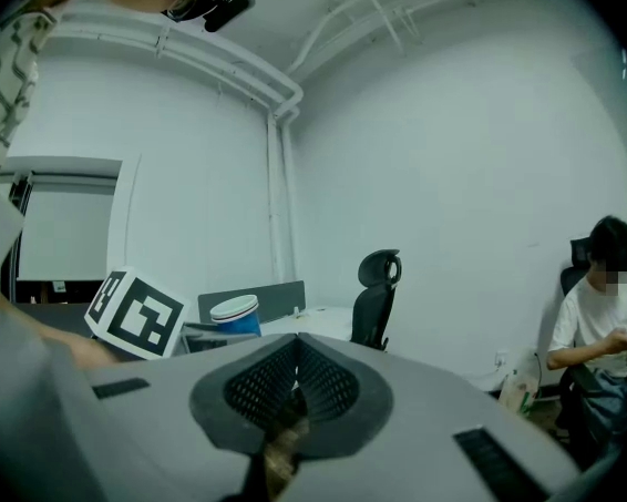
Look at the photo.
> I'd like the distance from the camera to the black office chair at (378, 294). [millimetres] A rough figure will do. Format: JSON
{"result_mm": 675}
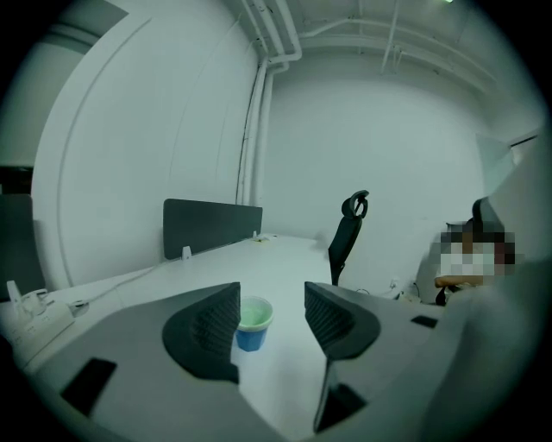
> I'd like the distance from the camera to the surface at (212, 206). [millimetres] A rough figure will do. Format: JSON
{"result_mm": 602}
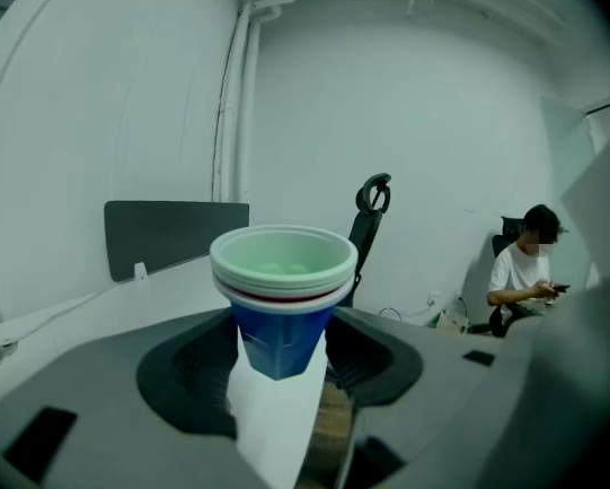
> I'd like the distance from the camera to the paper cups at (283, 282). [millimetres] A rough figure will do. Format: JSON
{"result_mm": 55}
